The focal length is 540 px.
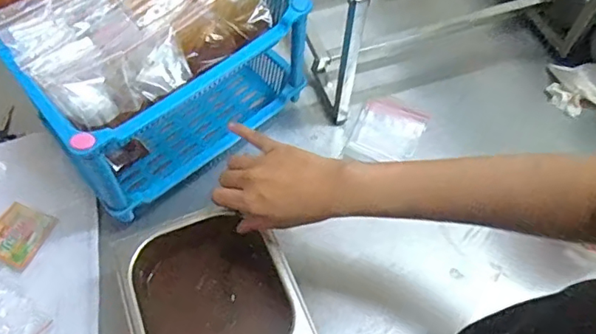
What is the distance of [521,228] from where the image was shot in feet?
1.46

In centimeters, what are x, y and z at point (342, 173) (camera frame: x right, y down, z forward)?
(3.8, 0.6, 48.0)

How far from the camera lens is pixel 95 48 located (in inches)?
22.37

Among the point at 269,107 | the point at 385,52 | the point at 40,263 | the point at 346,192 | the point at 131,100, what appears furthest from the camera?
the point at 385,52

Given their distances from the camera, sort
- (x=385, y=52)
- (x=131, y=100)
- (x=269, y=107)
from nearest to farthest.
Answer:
(x=131, y=100) < (x=269, y=107) < (x=385, y=52)

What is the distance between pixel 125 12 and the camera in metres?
0.59

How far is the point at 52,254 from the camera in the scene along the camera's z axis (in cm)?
63.6

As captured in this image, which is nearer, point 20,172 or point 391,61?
point 20,172

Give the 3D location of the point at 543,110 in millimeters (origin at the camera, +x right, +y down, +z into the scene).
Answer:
(340, -79, 782)

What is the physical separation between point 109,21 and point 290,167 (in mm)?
287

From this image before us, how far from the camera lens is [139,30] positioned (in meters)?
0.59

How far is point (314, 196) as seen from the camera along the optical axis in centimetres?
48.1

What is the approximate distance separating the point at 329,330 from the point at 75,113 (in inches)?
14.25

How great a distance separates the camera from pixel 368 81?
81.1 cm

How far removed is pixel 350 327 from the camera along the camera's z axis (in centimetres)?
62.0

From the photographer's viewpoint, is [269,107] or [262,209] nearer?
[262,209]

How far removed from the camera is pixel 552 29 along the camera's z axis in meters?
0.77

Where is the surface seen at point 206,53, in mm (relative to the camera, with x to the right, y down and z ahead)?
(-104, -129, 599)

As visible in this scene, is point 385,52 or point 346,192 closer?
point 346,192

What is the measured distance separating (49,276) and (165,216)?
153 millimetres

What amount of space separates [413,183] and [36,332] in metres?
0.45

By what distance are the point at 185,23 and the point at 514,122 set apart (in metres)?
0.48

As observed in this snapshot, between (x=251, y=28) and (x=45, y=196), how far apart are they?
0.34m
